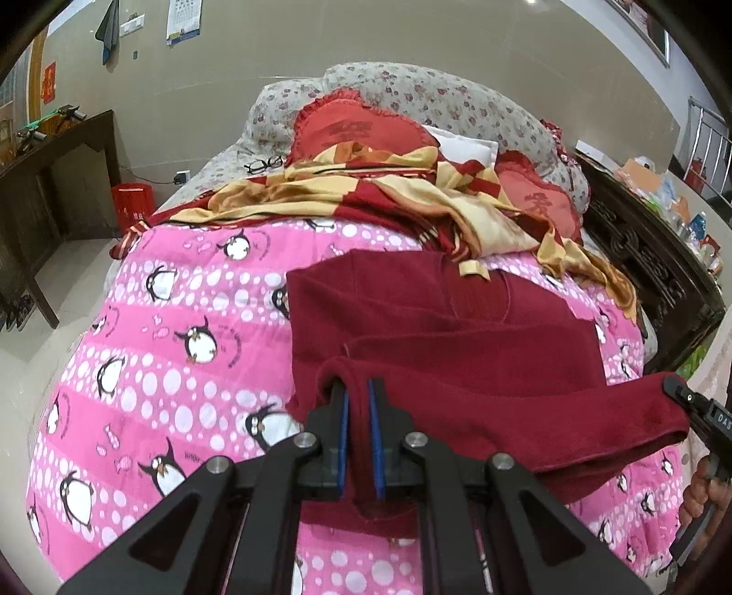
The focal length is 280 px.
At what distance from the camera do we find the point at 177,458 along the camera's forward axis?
0.182 m

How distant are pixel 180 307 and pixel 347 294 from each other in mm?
192

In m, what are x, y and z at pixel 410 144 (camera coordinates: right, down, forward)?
(0.137, -0.410, 0.584)

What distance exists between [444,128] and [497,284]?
0.681m

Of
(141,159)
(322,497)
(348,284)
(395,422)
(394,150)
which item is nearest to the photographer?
(322,497)

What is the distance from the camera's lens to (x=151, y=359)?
8.62 inches

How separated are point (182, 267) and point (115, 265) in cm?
23.7

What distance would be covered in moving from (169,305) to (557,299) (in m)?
0.504

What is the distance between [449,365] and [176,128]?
58.21 inches

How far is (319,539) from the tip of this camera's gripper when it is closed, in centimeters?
15.5

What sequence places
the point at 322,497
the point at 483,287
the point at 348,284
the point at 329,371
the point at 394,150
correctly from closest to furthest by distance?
the point at 322,497 < the point at 329,371 < the point at 348,284 < the point at 483,287 < the point at 394,150

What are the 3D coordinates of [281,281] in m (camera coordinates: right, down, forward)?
(-0.080, -0.035, 0.302)

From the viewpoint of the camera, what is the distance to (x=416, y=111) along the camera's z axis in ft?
2.270

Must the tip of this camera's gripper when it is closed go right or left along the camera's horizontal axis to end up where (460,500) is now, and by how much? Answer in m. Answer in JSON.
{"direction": "right", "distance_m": 0.025}

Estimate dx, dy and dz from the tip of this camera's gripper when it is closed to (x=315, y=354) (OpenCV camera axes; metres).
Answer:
(-0.034, 0.002, 0.119)

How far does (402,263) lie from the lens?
1.029 ft

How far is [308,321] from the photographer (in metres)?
0.255

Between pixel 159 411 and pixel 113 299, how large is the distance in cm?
21.7

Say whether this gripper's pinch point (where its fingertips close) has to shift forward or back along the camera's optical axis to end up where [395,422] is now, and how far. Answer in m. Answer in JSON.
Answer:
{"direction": "back", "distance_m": 0.041}

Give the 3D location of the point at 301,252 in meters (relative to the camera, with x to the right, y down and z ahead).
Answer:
(-0.062, -0.072, 0.323)

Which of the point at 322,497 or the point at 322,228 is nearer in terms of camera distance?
the point at 322,497

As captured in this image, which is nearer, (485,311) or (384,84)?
(485,311)

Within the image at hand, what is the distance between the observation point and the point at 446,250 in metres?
0.341

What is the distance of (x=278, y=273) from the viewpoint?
0.304 meters

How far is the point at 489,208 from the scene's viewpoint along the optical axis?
38.0cm

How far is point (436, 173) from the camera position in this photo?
0.483 meters

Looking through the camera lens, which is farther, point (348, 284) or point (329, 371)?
point (348, 284)
